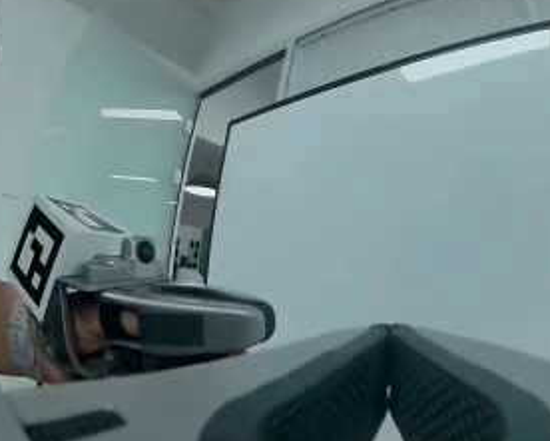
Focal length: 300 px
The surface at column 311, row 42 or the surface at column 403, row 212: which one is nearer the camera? The surface at column 403, row 212
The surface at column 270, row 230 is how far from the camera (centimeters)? 77.1 cm
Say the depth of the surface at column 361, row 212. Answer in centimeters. 57.2 cm
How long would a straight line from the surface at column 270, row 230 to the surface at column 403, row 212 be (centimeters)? 36.0 cm
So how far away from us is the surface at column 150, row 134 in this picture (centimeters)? 191.9 cm
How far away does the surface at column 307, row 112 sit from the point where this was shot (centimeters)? 74.1 cm
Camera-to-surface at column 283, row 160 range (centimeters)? 77.5 cm
